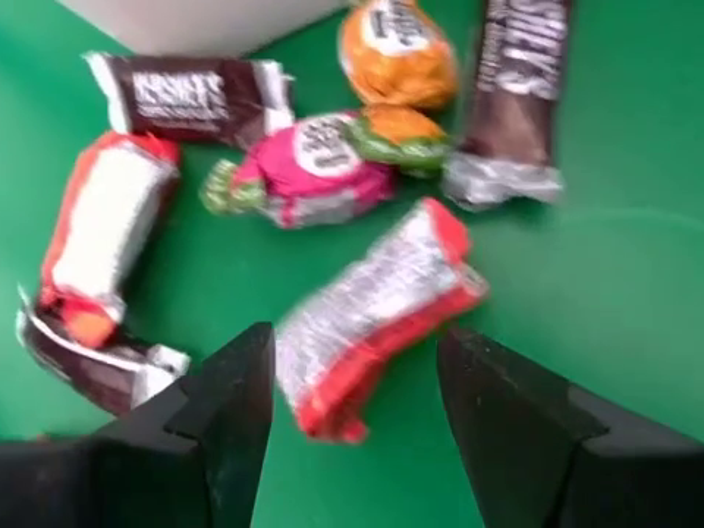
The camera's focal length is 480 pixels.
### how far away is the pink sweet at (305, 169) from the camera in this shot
~133 mm

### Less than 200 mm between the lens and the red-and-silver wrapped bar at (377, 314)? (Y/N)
Y

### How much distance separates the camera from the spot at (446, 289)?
~117 mm

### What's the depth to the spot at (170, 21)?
~146 mm

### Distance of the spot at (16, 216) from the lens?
~189 mm

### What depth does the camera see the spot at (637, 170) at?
~134 mm

